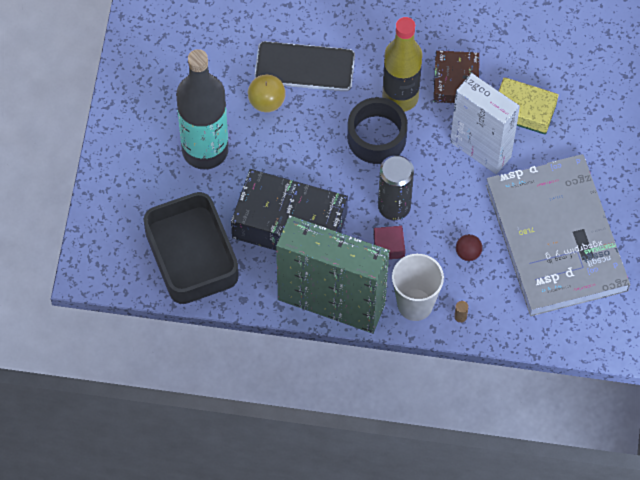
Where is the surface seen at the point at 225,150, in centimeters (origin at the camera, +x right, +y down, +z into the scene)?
(-15.1, -14.3, 400.1)

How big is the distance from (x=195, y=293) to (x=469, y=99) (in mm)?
522

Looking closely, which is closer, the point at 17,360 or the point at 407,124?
the point at 407,124

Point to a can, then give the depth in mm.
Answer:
[395, 187], 3867 mm

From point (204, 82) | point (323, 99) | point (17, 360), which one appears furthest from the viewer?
point (17, 360)

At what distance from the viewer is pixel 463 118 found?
3.936 meters

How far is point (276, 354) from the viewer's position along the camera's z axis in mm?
4904

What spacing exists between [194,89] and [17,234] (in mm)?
1283

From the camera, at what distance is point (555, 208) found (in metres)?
3.961

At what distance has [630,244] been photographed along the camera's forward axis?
3.965 meters

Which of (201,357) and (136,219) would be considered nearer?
(136,219)

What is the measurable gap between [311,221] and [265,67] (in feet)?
1.048

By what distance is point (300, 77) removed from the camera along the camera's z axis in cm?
407.9

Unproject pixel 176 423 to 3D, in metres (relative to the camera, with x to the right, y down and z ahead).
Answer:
(-0.192, 0.245, 3.341)

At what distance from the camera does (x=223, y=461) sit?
3452 mm

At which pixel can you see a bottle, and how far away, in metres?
(403, 66), 3.930 metres

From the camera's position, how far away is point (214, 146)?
395.2cm

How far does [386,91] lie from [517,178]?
0.254m

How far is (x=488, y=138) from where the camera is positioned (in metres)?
3.931
